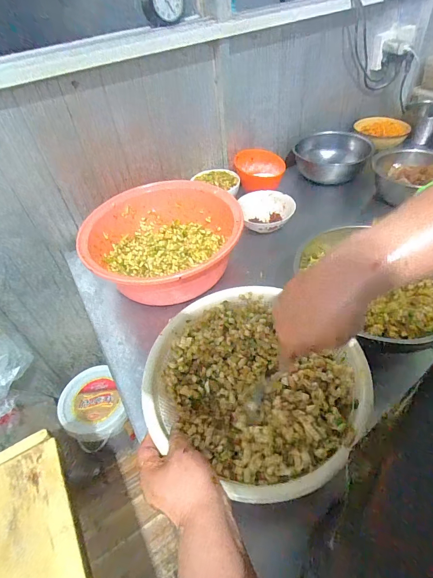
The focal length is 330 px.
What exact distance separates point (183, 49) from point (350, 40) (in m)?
0.586

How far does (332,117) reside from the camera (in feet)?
3.647

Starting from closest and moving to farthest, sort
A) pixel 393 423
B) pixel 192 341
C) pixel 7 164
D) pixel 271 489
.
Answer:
pixel 393 423 → pixel 271 489 → pixel 192 341 → pixel 7 164

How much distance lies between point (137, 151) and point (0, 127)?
0.286 metres

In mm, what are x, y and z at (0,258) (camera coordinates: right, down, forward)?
(-522, -74, 799)

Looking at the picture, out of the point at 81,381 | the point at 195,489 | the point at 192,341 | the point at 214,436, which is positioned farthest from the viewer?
the point at 81,381

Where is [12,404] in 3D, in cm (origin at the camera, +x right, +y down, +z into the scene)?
(-61.6, 35.0, 99.9)

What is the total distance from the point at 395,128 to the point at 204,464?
1.189 meters

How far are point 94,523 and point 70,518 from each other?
22.36 inches

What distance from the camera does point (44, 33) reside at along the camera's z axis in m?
0.650

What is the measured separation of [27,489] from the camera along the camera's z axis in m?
0.527

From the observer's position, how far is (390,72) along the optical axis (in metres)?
1.105

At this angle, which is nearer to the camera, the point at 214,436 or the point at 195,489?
the point at 195,489

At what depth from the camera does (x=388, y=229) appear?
0.883 ft

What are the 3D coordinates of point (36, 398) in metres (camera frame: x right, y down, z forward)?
(-0.599, 0.364, 1.096)

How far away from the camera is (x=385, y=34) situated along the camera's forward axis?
1.027 m

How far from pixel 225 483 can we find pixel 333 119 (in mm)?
1166

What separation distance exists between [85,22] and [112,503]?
1.218 m

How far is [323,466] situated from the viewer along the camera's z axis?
0.339 meters

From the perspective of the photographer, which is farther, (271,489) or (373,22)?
(373,22)

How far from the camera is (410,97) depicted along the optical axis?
1185mm

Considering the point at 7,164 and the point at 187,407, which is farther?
the point at 7,164

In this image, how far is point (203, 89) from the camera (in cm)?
81.0
